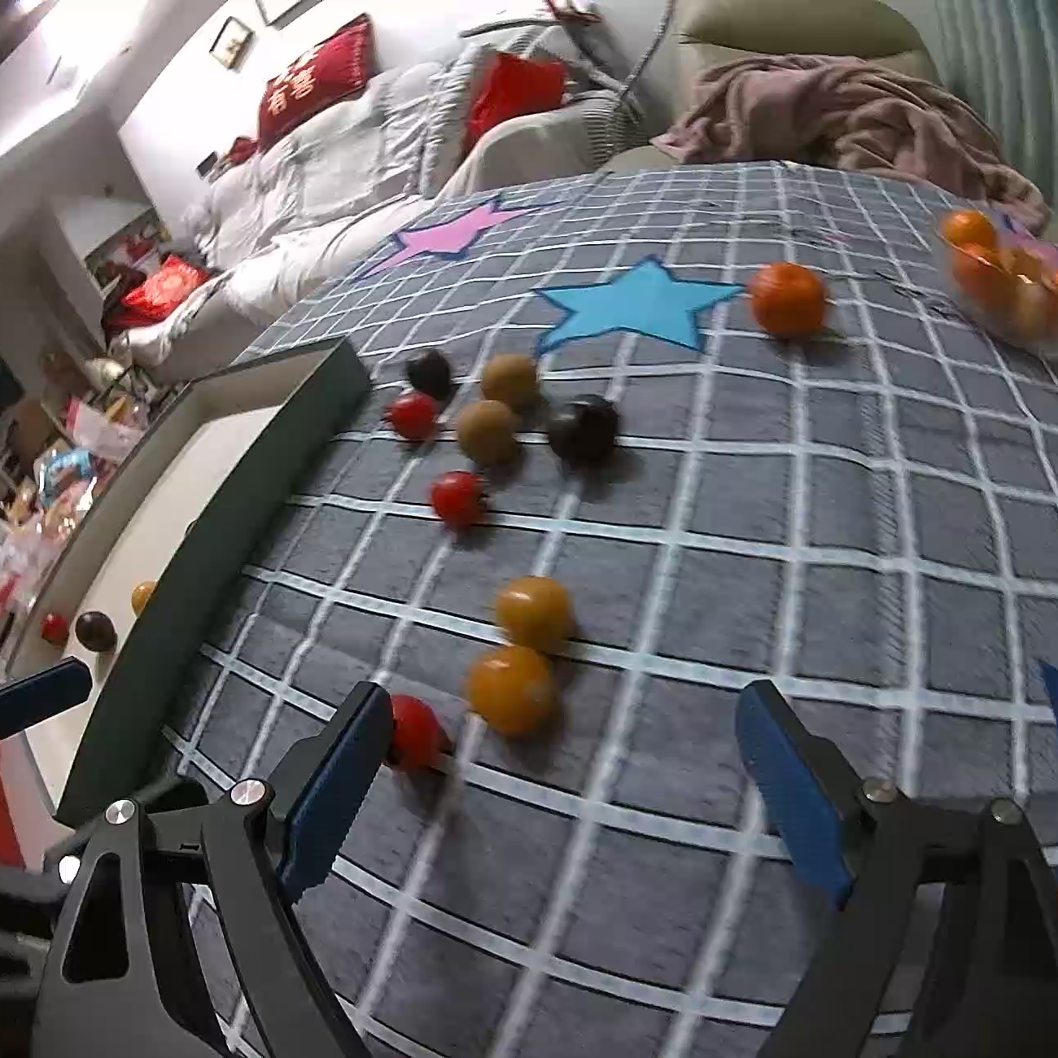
Set the gripper width for the yellow fruit: how wide is it? Tell me briefly.
Answer: The true width of the yellow fruit is 0.9 inches.
Distance of the red tomato at (417, 733) relative to the yellow fruit at (512, 690)? Use a full sentence.
Answer: The red tomato lies at a distance from the yellow fruit of about 1.2 inches.
